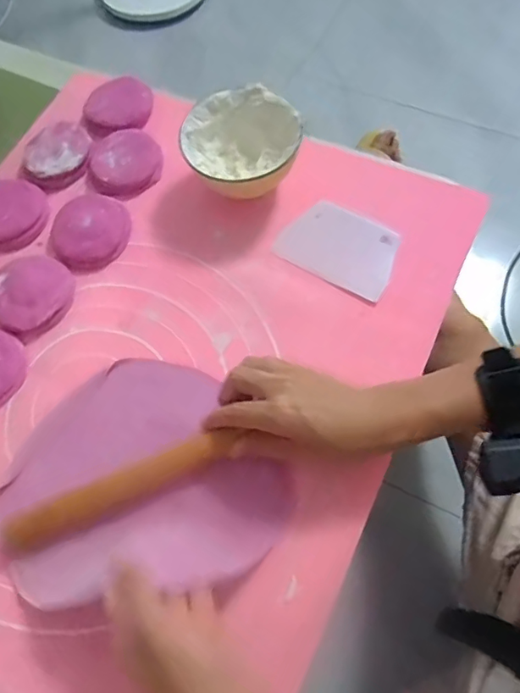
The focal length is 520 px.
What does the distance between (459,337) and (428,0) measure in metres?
1.196

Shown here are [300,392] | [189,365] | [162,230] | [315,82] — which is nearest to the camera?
[300,392]

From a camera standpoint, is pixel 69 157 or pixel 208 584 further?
pixel 69 157

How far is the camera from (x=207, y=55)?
1.433 m

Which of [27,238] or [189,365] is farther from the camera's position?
[27,238]

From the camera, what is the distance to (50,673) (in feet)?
1.275

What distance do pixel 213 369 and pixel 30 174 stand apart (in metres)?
0.302

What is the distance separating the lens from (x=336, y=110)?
1.270 meters

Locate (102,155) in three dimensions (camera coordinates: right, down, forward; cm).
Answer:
(-16.9, -20.5, 56.3)

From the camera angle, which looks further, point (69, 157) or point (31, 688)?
point (69, 157)

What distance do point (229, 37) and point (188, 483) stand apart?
1.327m

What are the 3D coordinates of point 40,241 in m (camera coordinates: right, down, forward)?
(-0.223, -0.106, 0.533)

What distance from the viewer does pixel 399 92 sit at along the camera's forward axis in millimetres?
1546

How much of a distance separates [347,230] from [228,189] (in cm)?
12.5

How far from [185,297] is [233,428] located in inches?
6.24

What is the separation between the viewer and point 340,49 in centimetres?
151.3

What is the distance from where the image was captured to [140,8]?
1353 mm

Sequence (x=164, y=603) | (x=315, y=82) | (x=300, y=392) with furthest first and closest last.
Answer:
(x=315, y=82), (x=300, y=392), (x=164, y=603)

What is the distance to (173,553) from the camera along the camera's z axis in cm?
39.3

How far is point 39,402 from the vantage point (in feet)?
1.514

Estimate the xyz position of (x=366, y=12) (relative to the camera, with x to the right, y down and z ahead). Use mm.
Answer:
(293, -921, 1444)

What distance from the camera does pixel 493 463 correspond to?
36.0 cm

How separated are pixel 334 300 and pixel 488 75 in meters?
1.260
